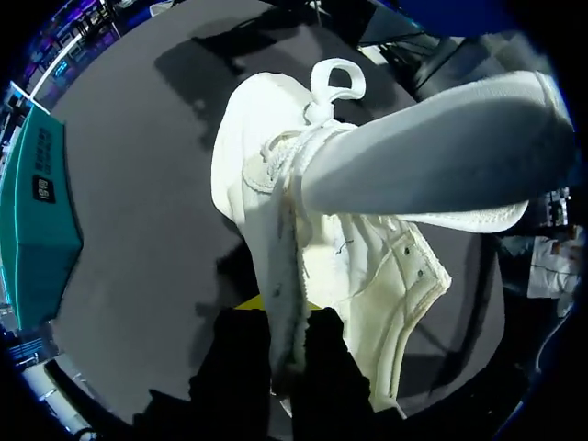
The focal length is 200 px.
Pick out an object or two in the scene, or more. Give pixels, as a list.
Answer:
- tongue (285, 276)

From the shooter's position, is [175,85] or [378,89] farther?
[378,89]

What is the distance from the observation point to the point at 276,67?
23.3 centimetres

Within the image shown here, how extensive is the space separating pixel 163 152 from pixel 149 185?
47 mm

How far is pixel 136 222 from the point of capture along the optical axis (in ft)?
0.632

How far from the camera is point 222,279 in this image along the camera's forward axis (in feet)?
0.653

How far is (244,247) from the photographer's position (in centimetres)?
20.5

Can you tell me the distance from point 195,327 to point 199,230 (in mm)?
119

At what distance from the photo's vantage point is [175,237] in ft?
0.648

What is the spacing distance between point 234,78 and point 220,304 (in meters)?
0.306

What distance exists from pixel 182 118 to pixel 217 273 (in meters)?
0.208

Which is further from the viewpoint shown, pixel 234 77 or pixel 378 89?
pixel 378 89

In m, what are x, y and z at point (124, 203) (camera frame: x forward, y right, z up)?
(0.193, -0.219, 0.022)

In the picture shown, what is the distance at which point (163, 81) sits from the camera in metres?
0.214

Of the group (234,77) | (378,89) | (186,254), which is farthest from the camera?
(378,89)

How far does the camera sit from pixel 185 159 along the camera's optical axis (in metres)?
0.207

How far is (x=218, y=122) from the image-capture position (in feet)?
0.708

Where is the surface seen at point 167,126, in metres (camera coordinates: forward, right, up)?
(0.208, -0.166, 0.129)
